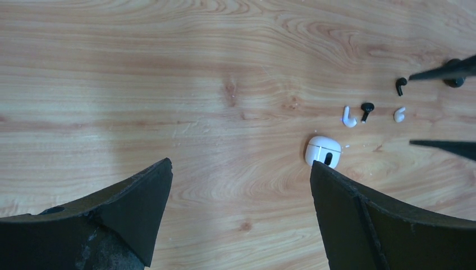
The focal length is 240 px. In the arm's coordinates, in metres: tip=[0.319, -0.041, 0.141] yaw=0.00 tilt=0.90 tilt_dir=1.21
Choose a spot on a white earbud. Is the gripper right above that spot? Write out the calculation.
White earbud: at (349, 121)
Spot straight below the gripper: (191, 144)
Offset right in the image ≈ 0.235 m
Offset up in the image ≈ 0.028 m
Image right, in the arm's axes = (cos(yaw), sin(yaw)) = (cos(0.00), sin(0.00)) = (1.000, 0.000)
Image up, in the arm's axes = (-sin(yaw), cos(yaw)) = (0.000, 1.000)
Move = offset right · image right + offset up · image up = 0.235 · (1.000, 0.000) + 0.028 · (0.000, 1.000) = (0.235, 0.028) m
New position = tip + move = (0.319, -0.041) + (0.235, 0.028) = (0.554, -0.013) m
Distance to move = √(0.235² + 0.028²) = 0.237 m
Lined up (within 0.02 m)? 0.237 ≥ 0.02, so no
